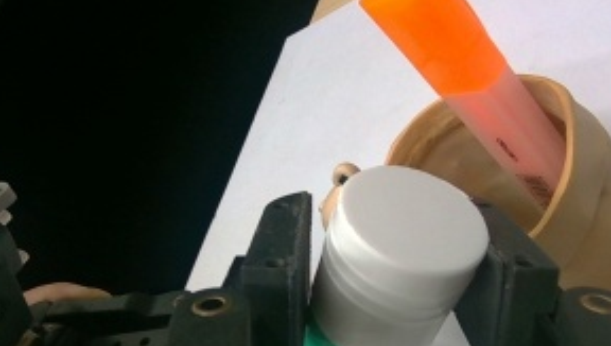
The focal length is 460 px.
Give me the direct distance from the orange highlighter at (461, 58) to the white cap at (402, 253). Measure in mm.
around 75 mm
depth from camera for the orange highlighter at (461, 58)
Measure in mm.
around 127 mm
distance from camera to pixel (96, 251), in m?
around 1.066 m
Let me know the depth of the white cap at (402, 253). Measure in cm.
around 7.3 cm
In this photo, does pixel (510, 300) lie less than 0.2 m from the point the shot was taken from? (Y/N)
Y
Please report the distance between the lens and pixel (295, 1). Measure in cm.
around 137.0 cm
